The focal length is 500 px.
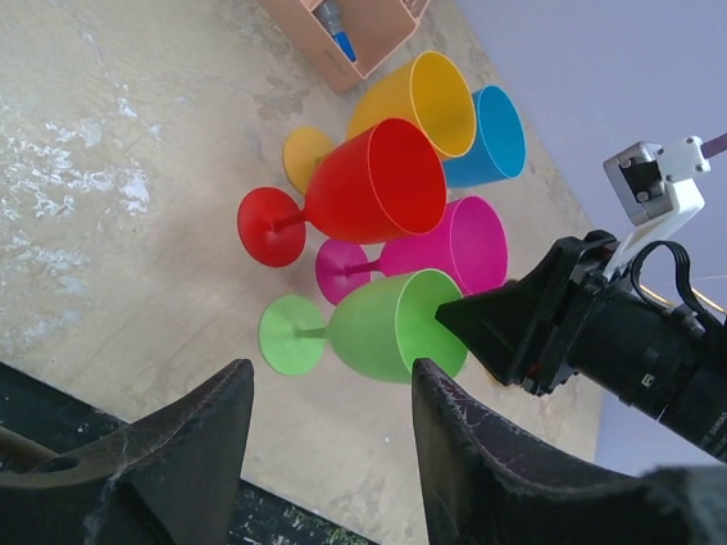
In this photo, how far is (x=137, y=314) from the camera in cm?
36.8

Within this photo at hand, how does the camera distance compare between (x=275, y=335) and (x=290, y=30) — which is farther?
(x=290, y=30)

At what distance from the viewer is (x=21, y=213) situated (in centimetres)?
32.4

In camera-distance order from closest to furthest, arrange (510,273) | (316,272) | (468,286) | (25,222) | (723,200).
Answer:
(25,222)
(468,286)
(316,272)
(510,273)
(723,200)

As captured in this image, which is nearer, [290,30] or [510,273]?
[290,30]

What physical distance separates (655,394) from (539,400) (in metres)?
0.543

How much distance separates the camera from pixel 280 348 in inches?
17.76

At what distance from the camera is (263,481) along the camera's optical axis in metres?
0.424

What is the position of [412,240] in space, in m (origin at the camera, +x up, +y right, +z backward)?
(0.025, 0.039, -0.400)

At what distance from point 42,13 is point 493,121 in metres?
0.377

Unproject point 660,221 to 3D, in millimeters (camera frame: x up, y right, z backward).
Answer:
(26, 153, -256)

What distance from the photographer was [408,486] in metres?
0.548

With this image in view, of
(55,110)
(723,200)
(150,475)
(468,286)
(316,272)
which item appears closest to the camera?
(150,475)

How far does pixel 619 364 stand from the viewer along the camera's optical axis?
27.3cm

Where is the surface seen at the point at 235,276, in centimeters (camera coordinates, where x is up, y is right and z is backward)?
(-0.3, -11.0, -42.9)

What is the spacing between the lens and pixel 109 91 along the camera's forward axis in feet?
1.227

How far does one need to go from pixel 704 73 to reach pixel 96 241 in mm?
807

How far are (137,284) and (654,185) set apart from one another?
343 millimetres

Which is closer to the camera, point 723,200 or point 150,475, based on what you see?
point 150,475

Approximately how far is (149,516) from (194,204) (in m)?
0.367

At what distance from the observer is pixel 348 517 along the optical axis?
482 mm

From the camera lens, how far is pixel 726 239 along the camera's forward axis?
3.060ft

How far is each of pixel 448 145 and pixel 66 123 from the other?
29.0 cm
